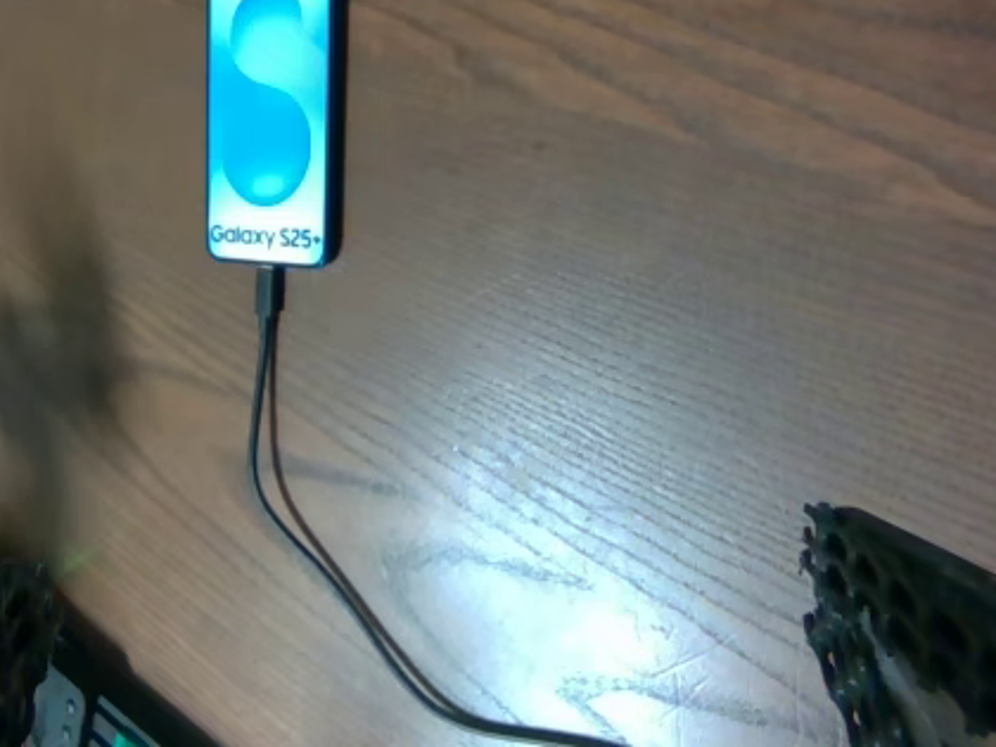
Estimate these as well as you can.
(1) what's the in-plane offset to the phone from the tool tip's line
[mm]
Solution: 58 to the left, then 46 up
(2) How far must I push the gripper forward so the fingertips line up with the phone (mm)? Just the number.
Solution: 301
